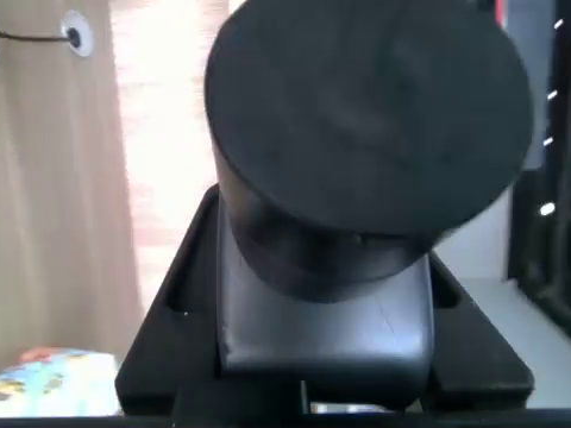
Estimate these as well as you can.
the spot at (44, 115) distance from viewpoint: 17.0 in.
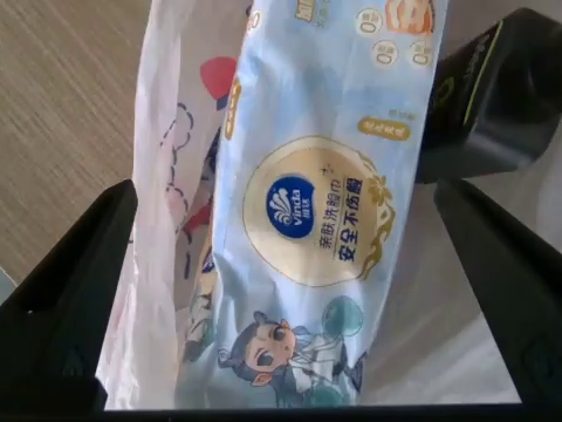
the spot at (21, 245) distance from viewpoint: 9.3 in.
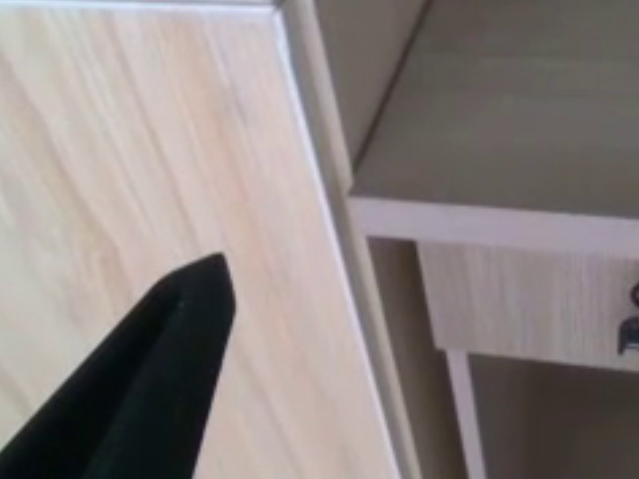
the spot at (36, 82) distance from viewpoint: 19.1 in.
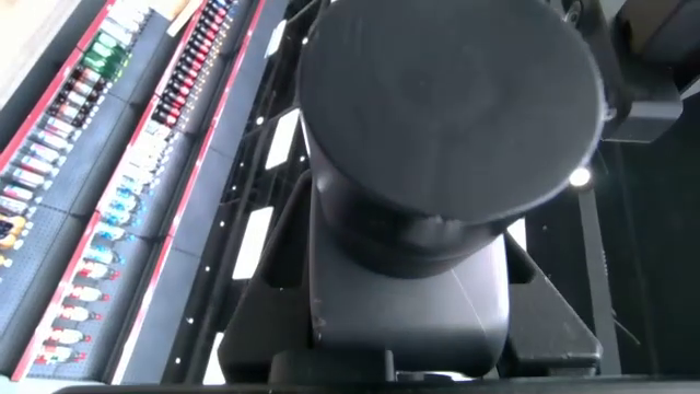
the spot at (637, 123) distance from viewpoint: 7.3 in.
